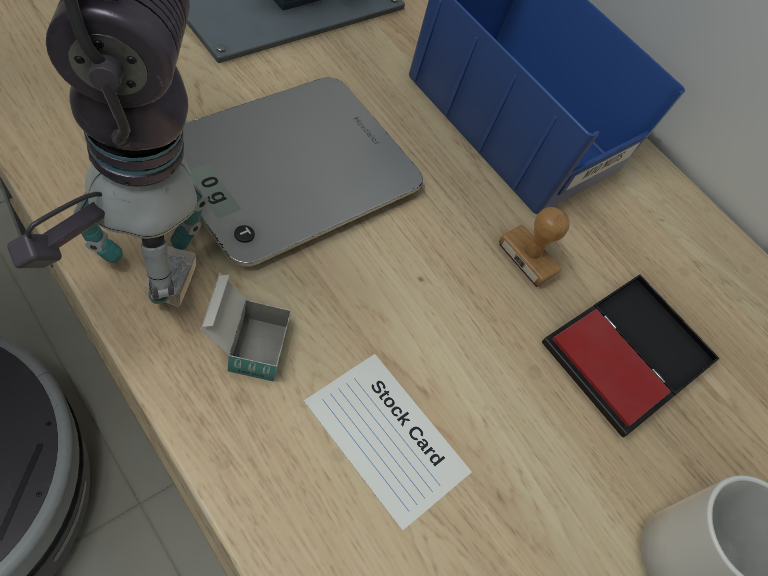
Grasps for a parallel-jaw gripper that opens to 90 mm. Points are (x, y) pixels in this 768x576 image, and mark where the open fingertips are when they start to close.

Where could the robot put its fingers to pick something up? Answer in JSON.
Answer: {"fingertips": [[202, 366], [242, 276]]}

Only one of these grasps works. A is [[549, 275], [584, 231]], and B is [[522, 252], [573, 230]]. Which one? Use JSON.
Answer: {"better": "B", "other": "slips"}

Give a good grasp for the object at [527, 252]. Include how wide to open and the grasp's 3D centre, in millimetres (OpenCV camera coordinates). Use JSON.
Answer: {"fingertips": [[517, 213], [572, 255]], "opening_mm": 64, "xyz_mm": [152, -50, 644]}

